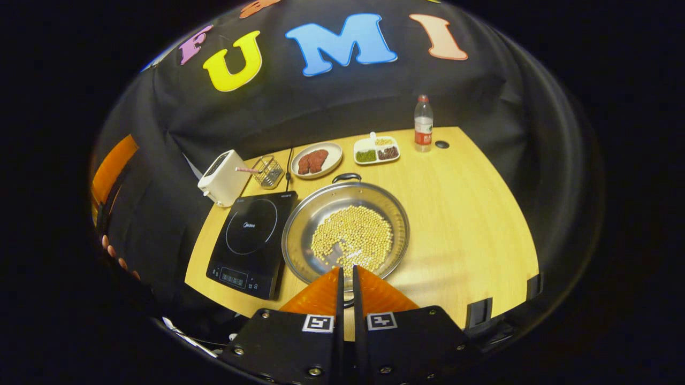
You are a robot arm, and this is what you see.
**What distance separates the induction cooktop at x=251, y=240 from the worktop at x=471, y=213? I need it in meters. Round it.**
0.57

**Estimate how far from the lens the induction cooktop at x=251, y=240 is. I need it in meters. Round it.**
0.38

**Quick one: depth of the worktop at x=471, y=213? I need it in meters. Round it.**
0.35

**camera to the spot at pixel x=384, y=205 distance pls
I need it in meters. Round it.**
0.37

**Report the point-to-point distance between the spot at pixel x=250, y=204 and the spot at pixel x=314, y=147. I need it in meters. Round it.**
0.36

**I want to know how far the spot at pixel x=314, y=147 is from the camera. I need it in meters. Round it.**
0.67

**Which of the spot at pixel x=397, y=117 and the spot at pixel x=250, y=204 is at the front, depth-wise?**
spot at pixel x=250, y=204

